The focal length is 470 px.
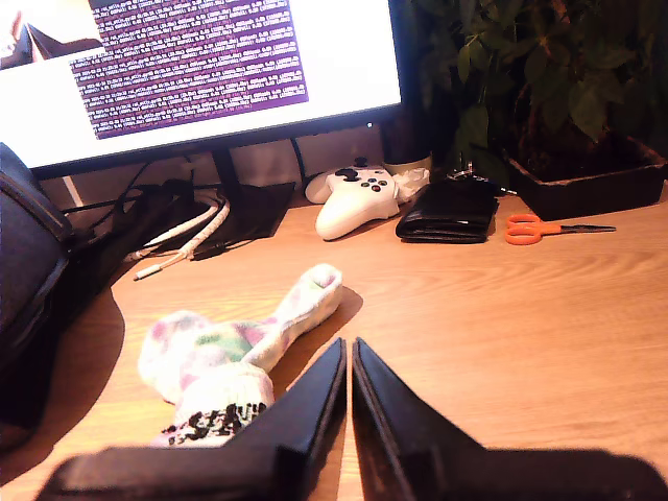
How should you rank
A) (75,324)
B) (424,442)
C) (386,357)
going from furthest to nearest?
1. (75,324)
2. (386,357)
3. (424,442)

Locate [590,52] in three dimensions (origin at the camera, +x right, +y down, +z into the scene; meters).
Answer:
(0.246, -0.198, 0.469)

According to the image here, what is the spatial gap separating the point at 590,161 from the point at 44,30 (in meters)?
0.636

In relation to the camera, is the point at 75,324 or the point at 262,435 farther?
the point at 75,324

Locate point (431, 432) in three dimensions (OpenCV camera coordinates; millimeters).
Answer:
(16, 31, 82)

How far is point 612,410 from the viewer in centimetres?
27.2

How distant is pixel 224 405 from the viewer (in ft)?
0.869

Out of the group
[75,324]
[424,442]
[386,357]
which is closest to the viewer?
[424,442]

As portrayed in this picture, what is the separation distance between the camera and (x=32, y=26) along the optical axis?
1.788 feet

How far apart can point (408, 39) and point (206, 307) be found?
0.355 metres

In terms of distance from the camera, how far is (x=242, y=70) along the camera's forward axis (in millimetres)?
532

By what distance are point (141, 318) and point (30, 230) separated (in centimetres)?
12.6

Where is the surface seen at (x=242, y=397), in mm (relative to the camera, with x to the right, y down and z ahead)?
(-56, 83, 271)

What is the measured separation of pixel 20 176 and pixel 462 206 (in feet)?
1.520

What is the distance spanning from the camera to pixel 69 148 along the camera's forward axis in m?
0.606

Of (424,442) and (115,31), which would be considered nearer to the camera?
(424,442)

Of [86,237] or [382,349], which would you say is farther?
[86,237]

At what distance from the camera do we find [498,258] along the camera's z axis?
44.1 centimetres

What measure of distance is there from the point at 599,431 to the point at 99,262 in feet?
1.729

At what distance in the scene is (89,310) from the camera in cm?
50.8

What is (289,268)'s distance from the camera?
505mm

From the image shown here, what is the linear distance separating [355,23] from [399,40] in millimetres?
50

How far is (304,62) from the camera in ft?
1.716
